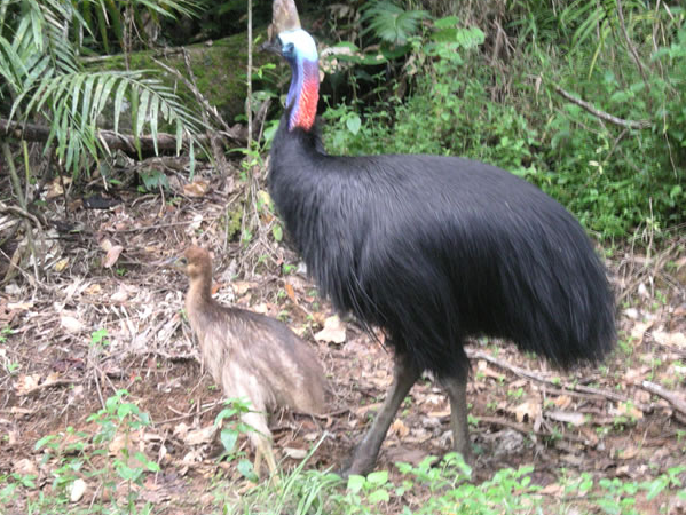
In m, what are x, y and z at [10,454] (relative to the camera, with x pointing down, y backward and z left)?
(0.87, -7.90, 1.47)

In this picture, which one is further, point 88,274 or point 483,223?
point 88,274

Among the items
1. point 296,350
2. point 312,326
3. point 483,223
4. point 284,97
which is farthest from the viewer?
point 284,97

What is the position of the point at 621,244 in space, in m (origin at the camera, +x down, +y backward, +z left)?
(-0.07, -10.02, -1.56)

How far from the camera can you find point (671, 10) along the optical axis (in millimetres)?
10560

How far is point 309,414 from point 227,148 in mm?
4264

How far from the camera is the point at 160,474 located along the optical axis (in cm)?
767

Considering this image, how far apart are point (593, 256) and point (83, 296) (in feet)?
12.8

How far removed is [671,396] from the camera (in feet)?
24.9

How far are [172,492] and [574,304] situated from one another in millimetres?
1829

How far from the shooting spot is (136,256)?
10758mm

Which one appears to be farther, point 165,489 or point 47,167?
point 47,167

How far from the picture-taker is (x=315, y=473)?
6.38 meters

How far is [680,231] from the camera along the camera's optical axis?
9945 millimetres

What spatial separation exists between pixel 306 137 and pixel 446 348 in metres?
1.10

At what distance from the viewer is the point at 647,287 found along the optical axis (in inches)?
378

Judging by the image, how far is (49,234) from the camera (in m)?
10.8

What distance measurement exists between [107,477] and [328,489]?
80 cm

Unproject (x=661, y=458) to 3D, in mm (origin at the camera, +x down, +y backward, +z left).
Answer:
(789, -7032, -1250)

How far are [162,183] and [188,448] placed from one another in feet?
13.5

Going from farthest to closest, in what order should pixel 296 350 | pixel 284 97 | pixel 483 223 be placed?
1. pixel 284 97
2. pixel 296 350
3. pixel 483 223

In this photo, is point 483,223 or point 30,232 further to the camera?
point 30,232

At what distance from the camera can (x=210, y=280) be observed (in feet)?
27.9
